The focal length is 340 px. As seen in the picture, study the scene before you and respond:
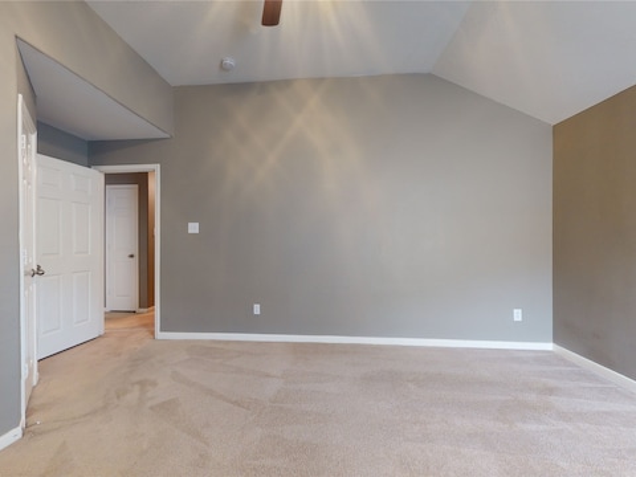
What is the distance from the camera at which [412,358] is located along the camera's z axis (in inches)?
128

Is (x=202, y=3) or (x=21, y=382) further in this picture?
(x=202, y=3)

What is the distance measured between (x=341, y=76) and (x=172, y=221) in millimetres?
2451

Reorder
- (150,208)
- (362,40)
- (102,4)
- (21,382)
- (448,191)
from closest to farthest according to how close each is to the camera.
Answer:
(21,382)
(102,4)
(362,40)
(448,191)
(150,208)

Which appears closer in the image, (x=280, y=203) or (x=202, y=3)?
(x=202, y=3)

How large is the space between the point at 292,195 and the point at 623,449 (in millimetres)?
3106

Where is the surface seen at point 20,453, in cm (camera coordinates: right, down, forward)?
(-157, 113, 174)

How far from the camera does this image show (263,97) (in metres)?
3.70

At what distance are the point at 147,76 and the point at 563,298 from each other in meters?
4.58

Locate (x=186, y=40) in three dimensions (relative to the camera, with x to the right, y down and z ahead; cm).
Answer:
(-115, -173, 293)

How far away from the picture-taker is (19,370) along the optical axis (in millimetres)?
1880

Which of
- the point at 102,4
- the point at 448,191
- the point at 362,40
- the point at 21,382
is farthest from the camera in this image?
the point at 448,191

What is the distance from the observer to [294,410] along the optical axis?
7.35ft

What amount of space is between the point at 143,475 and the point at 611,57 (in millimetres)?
3836

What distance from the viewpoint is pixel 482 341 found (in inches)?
141

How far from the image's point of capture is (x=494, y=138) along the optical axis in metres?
3.56

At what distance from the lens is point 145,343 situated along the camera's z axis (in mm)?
3608

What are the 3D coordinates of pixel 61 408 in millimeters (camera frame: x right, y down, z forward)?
(-1700, 1127, 2197)

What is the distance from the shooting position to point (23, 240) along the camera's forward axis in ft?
6.54

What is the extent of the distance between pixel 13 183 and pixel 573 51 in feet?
12.3

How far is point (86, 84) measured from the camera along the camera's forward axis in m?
2.44

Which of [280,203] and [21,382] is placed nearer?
[21,382]

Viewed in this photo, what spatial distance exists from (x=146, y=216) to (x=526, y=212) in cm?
504
